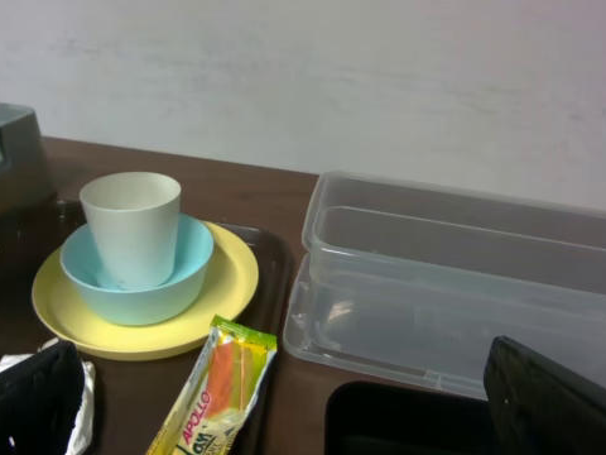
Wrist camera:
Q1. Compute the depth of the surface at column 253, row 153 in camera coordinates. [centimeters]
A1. The surface at column 253, row 153 sits about 60.4 cm away.

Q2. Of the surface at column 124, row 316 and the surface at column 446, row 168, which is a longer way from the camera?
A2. The surface at column 446, row 168 is farther.

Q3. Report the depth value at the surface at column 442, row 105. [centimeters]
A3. The depth is 54.4 cm.

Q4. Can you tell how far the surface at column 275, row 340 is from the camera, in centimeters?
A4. Close to 29.1 cm.

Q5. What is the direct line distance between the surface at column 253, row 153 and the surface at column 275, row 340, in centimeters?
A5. roughly 37.0 cm

